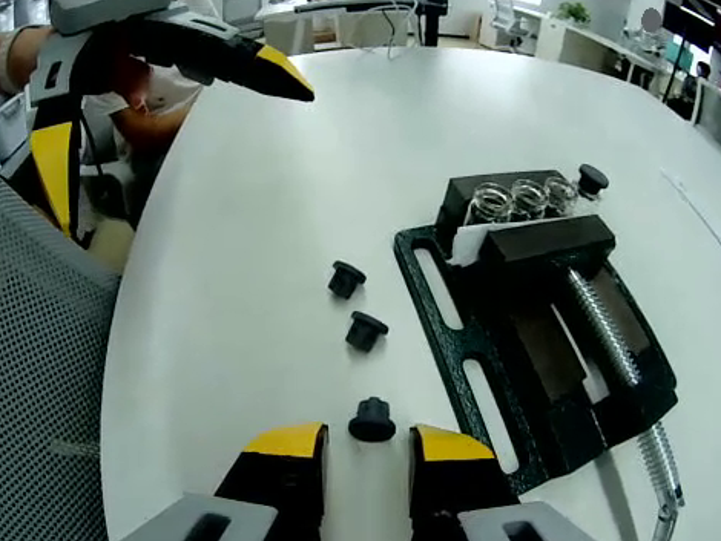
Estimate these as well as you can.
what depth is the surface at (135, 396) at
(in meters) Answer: ~0.131 m
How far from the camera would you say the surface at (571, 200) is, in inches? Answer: ~5.4 in
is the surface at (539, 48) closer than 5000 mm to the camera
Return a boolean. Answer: true
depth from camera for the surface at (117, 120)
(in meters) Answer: ~0.556 m
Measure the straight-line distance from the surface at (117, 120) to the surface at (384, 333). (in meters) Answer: ~0.825 m
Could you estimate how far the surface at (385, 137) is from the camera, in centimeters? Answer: ~27.2 cm
